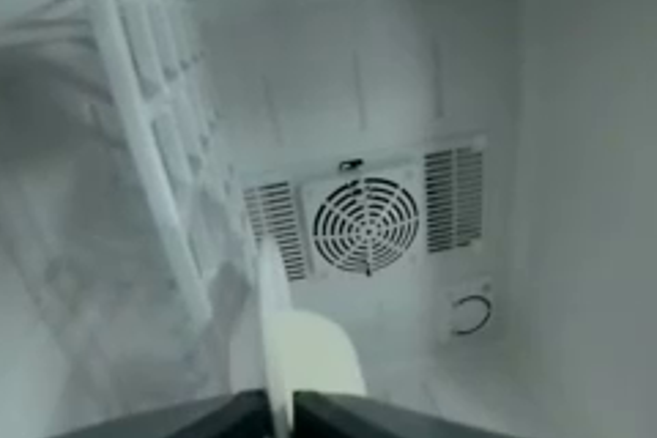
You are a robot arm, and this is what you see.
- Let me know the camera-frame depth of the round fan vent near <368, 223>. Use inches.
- About 11.7 inches
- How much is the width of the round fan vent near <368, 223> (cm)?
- About 7.8 centimeters
